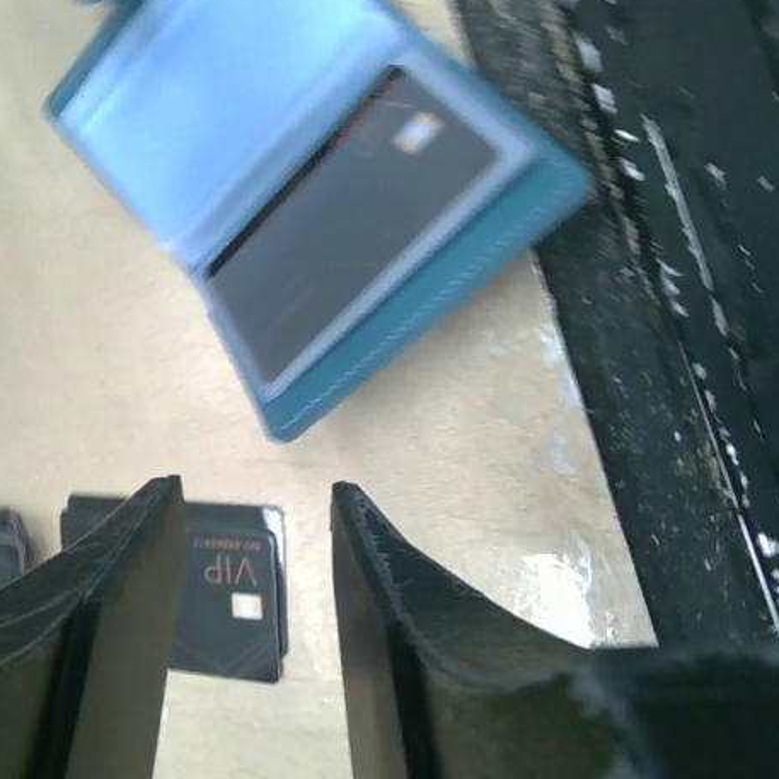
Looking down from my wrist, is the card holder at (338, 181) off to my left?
No

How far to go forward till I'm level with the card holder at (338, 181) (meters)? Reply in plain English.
The fingertips would draw even with the card holder at (338, 181) after a forward move of 0.099 metres.

